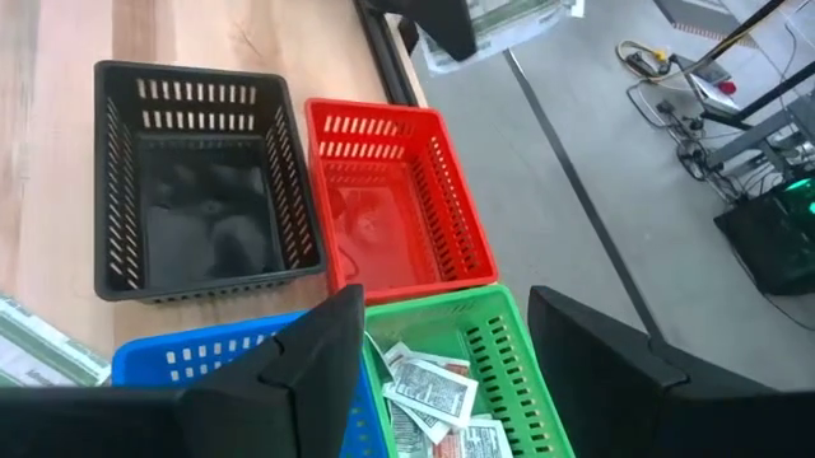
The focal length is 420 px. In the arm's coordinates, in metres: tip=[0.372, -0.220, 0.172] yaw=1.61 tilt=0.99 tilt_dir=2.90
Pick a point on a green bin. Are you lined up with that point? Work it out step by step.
Green bin: at (490, 356)
Spot straight below the gripper: (307, 408)
Offset right in the image ≈ 0.119 m
Offset up in the image ≈ 0.038 m
Image right, in the arm's axes = (cos(yaw), sin(yaw)) = (cos(1.61), sin(1.61)) = (-0.039, 0.999)
Image up, in the arm's axes = (-sin(yaw), cos(yaw)) = (-0.999, -0.039)
Move = offset right × image right + offset up × image up = 0.119 × (-0.039, 0.999) + 0.038 × (-0.999, -0.039) = (-0.043, 0.117) m
Goal = tip + move = (0.372, -0.220) + (-0.043, 0.117) = (0.329, -0.103) m
Length of the move = √((-0.043)² + 0.117²) = 0.125 m
Lined up (within 0.02 m)? 0.125 ≥ 0.02, so no
